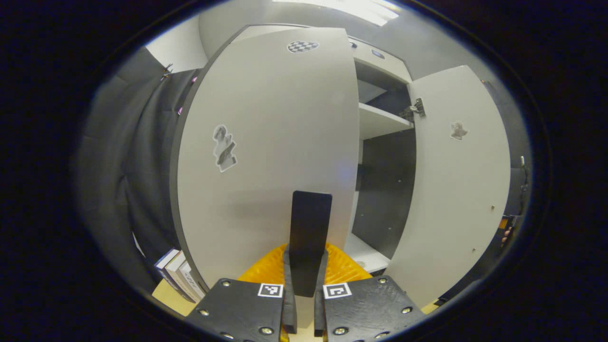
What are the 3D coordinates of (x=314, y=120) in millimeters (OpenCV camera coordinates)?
(13, -66, 162)

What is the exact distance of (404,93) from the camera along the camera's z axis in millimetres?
306

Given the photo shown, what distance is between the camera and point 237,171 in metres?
0.15

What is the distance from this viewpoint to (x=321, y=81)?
0.531ft

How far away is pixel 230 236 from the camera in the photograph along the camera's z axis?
150mm

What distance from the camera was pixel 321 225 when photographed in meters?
0.11

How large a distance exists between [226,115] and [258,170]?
82mm

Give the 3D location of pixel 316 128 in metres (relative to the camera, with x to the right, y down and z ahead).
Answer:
(0.015, -0.056, 0.163)

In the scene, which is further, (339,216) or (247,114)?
(339,216)

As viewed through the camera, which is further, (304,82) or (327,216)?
(304,82)

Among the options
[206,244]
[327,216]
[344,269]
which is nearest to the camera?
[344,269]

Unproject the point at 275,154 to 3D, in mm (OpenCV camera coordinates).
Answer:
(-29, -22, 156)

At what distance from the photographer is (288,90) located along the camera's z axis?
155 mm

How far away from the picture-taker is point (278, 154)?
15.7 cm

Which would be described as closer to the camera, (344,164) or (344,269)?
(344,269)

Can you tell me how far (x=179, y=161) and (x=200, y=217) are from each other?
0.260ft

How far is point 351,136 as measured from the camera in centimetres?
17.1

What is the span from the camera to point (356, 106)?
172 mm

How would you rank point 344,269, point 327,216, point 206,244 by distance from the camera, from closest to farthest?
point 344,269, point 327,216, point 206,244

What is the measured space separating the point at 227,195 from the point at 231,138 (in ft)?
0.23

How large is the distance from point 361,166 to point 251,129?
0.44 metres

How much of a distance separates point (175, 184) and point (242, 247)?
0.12 metres

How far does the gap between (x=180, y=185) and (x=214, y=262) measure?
123 millimetres
